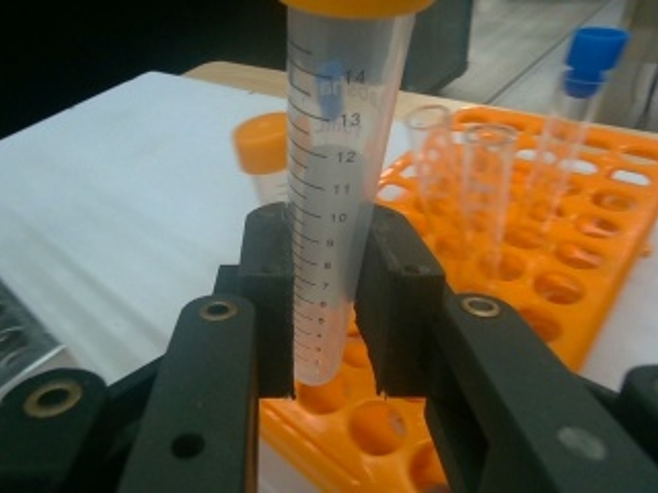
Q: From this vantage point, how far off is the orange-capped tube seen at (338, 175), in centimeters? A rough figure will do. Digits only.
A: 7
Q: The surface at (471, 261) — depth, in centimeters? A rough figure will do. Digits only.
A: 19
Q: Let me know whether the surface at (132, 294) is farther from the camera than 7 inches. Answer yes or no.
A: Yes.
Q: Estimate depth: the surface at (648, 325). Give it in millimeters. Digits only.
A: 225
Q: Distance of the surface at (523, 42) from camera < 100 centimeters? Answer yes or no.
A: No.
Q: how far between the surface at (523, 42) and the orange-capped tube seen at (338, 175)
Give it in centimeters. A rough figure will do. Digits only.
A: 269
